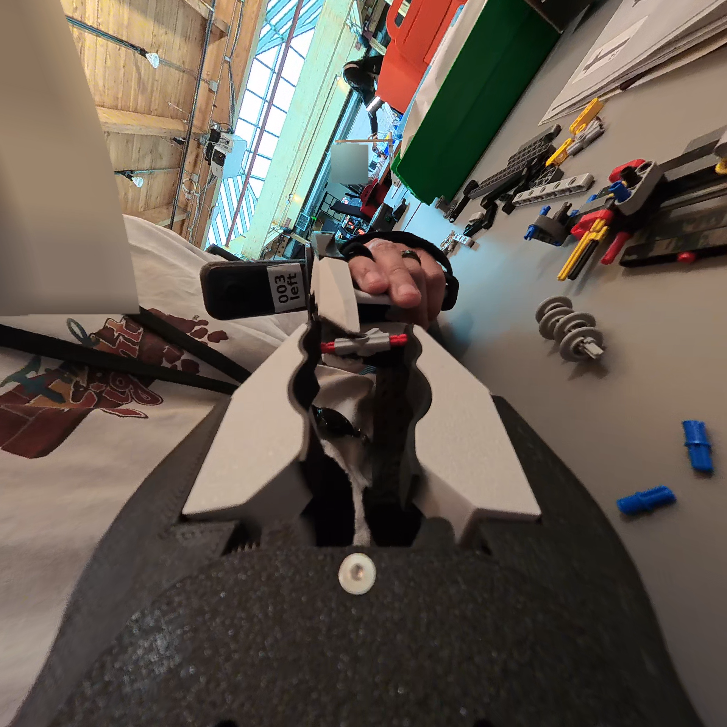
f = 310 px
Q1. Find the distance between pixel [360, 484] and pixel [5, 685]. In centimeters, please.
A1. approx. 19.8 centimeters

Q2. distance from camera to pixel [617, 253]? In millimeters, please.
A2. approx. 153 millimeters

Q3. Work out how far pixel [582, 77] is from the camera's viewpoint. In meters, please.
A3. approx. 0.281 meters

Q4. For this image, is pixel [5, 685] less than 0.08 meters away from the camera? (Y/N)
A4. N

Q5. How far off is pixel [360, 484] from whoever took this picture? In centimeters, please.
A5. approx. 25.3 centimeters

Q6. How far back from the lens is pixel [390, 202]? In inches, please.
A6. approx. 53.8 inches

